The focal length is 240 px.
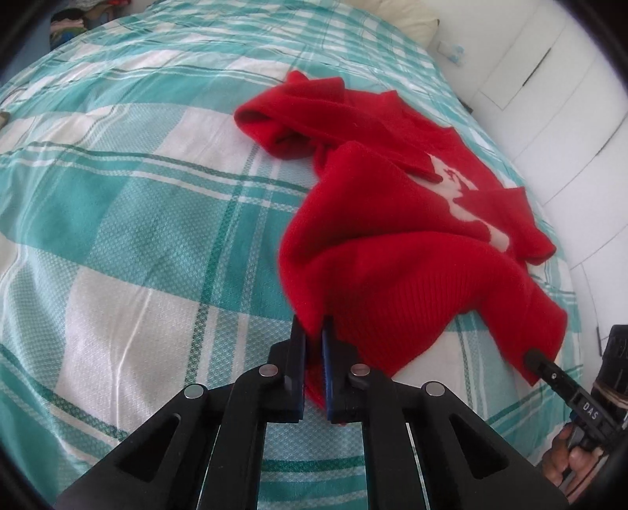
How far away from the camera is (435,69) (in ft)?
2.885

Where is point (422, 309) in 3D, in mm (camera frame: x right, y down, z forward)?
(63, 27, 125)

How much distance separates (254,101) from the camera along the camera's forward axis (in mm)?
163

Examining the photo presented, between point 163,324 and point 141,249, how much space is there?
0.146 feet

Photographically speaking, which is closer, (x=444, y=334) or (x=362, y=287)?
(x=362, y=287)

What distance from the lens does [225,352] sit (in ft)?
0.345

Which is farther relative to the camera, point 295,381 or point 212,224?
point 212,224

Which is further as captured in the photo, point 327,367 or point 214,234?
point 214,234

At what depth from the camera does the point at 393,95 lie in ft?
0.942

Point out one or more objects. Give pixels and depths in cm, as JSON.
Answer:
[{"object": "red knit sweater", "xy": [392, 243], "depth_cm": 12.9}]

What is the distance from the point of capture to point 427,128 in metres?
0.300

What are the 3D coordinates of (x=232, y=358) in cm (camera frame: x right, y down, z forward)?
(-3.7, 4.6, 10.5)

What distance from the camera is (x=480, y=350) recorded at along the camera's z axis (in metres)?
0.151

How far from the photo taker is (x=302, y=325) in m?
0.108

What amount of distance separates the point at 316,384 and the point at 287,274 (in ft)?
0.177

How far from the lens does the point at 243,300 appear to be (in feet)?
0.402

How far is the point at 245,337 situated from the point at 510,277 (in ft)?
0.612

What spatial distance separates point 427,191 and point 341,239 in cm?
7.5
